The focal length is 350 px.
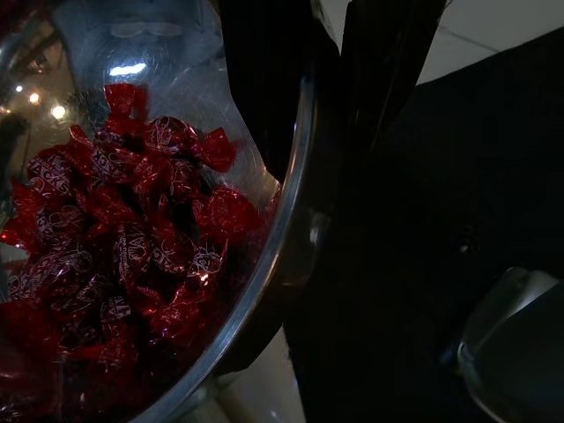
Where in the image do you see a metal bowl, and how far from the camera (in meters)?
(265, 265), 0.074 meters

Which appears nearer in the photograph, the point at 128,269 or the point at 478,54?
the point at 128,269

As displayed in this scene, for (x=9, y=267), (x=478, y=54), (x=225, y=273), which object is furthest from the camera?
(x=478, y=54)

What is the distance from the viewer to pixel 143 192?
0.479ft

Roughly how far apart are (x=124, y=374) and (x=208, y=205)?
0.078m

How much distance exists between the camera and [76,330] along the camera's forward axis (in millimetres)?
152

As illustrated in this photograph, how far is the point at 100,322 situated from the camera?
0.153 m

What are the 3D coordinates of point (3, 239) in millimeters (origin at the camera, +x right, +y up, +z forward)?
(-143, -11, 177)

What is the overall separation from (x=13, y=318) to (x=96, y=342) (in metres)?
0.042

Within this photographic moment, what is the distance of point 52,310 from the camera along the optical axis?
0.152m

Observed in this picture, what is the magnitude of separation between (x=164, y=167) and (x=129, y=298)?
0.057 m

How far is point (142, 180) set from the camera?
14.8 centimetres

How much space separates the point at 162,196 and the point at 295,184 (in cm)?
9.2

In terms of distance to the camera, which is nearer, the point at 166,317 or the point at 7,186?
the point at 166,317

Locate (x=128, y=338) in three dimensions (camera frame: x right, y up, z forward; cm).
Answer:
(-6.4, -5.1, 14.4)

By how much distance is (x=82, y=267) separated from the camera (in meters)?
0.153

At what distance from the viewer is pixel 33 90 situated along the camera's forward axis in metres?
0.187

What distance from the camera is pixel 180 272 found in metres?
0.139
